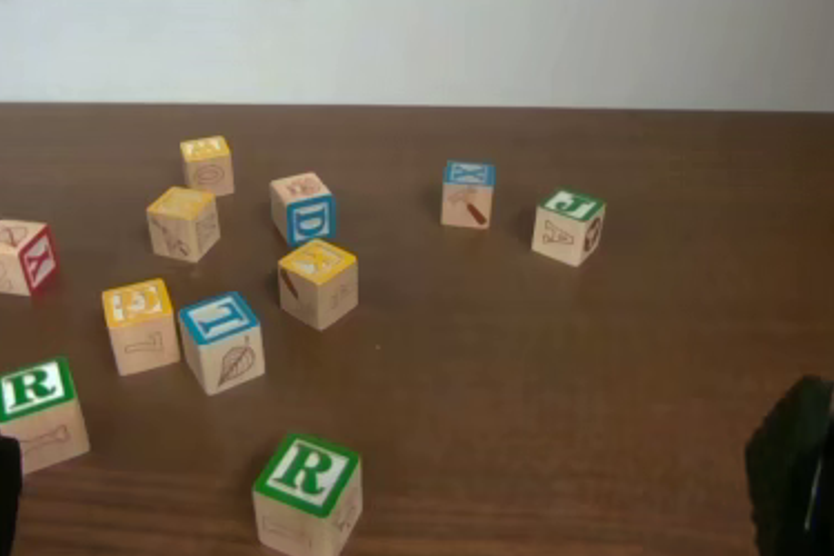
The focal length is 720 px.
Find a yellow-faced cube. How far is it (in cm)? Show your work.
Pixel: (316, 267)
Edges: (318, 241), (318, 328)
Apparent size = 328 - 241 = 87 px
Real size ≈ 4.5 cm
Distance from the camera = focal length * real size / apparent size = 720 * 4.5 / 87 = 37.2 cm
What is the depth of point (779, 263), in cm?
41.9
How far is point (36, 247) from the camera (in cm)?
40.0
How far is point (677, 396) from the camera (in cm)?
33.0
